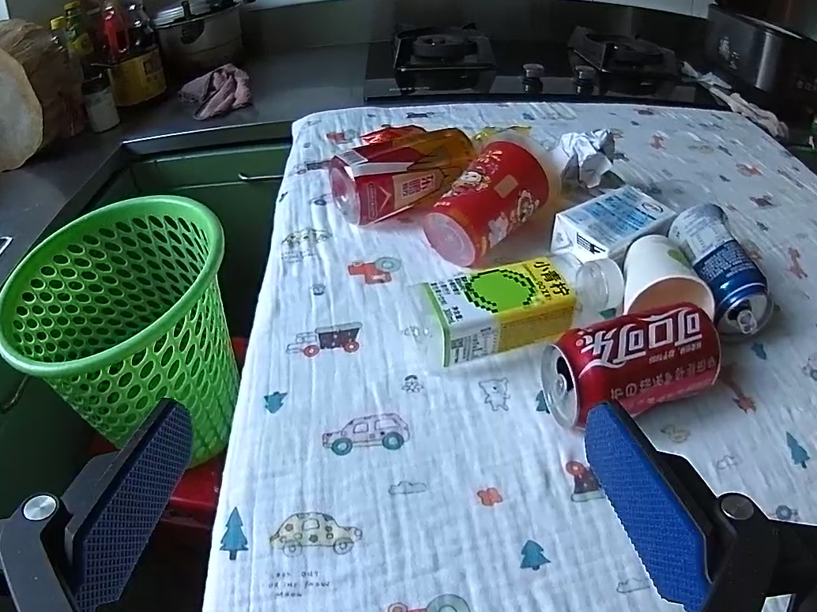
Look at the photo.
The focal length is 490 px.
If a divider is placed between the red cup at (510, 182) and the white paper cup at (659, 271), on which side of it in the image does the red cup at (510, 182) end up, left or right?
left
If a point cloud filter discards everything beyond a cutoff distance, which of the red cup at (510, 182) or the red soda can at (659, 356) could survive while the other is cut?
the red soda can
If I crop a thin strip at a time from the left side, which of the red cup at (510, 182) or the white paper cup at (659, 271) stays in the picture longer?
the white paper cup
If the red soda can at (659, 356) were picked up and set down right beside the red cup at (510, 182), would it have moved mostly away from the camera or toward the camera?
away from the camera
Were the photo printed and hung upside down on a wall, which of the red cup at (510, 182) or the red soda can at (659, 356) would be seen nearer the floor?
the red cup
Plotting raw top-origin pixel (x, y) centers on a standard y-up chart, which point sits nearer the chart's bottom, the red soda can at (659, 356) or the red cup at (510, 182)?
the red cup
